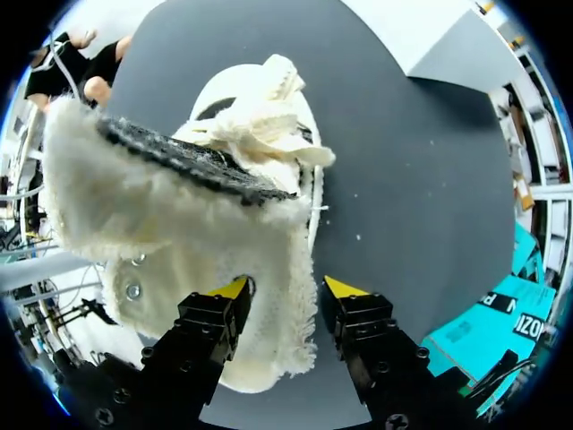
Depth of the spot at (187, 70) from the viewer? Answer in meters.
0.147 m, roughly.
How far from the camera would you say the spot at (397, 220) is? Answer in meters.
Its depth is about 0.150 m.
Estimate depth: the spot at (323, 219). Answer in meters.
I'd estimate 0.149 m.
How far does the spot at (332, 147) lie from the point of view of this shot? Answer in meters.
The depth is 0.149 m.
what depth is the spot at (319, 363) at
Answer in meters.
It's about 0.151 m away.
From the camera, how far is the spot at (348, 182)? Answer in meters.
Close to 0.149 m.
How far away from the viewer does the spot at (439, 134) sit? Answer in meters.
0.150 m, roughly.
